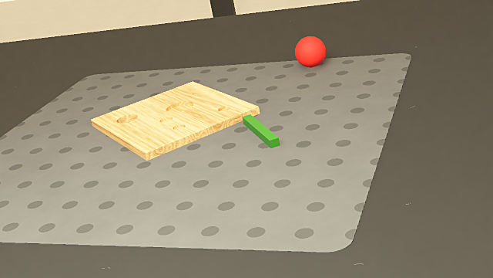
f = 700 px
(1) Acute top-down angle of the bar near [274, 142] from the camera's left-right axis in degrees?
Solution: 69
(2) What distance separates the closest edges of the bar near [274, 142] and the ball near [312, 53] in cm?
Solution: 15.5
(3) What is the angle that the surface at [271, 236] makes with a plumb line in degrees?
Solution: 90
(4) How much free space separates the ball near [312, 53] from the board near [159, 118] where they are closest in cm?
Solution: 11.5
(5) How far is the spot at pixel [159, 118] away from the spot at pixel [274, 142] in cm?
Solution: 17.2
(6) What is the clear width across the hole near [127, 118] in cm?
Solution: 2.6
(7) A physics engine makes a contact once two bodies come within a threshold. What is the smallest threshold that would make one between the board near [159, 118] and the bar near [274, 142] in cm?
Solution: 0.9
